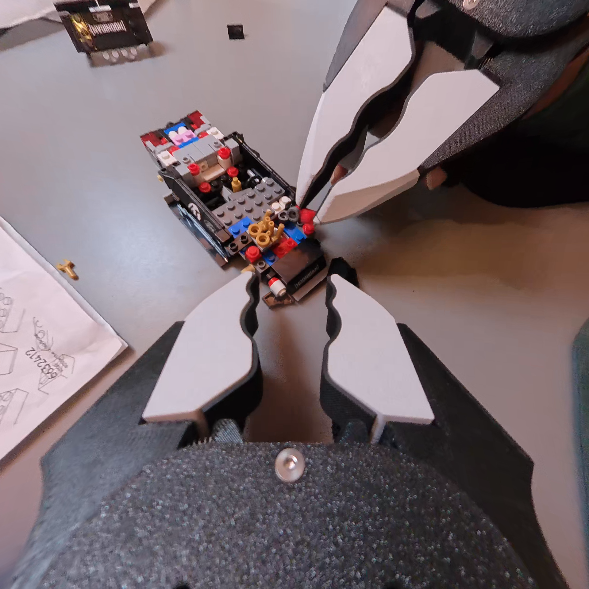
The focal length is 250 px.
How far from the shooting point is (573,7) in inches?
3.52

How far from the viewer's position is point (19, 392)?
12.8 cm

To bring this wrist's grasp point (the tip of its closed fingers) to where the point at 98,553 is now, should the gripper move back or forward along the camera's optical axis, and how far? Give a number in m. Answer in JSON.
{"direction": "back", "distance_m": 0.105}

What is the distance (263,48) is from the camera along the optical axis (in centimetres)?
25.7

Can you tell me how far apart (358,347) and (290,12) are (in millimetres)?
401

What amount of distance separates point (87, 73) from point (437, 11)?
0.933 feet

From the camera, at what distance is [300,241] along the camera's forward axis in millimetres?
159

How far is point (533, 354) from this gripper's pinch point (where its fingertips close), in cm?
16.7

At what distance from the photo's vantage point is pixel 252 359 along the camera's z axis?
76 mm

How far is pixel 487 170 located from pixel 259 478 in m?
0.264

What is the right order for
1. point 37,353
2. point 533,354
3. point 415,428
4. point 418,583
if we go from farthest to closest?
point 533,354
point 37,353
point 415,428
point 418,583

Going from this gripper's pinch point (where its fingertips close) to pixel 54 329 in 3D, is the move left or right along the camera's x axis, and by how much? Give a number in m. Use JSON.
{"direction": "left", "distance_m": 0.132}

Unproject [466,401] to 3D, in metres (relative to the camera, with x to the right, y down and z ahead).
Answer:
(0.046, 0.028, 0.066)

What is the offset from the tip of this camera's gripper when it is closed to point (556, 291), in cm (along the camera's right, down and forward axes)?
(19.4, 0.7, 3.8)

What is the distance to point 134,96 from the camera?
218 millimetres

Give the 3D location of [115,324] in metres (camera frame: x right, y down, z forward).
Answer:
(-0.108, 0.018, 0.149)

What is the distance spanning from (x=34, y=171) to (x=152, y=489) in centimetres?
24.9

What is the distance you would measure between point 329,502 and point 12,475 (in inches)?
6.66

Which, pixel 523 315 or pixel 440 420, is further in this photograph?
pixel 523 315

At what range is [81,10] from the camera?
207mm

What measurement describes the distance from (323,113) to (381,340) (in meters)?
0.117

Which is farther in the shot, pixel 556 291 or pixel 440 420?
pixel 556 291

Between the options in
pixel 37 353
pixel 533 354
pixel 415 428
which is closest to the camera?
pixel 415 428

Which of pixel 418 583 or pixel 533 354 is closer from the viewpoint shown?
pixel 418 583

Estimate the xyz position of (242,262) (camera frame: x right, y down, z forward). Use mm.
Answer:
(-36, -22, 170)

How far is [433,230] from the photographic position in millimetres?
193

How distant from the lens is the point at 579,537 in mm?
129
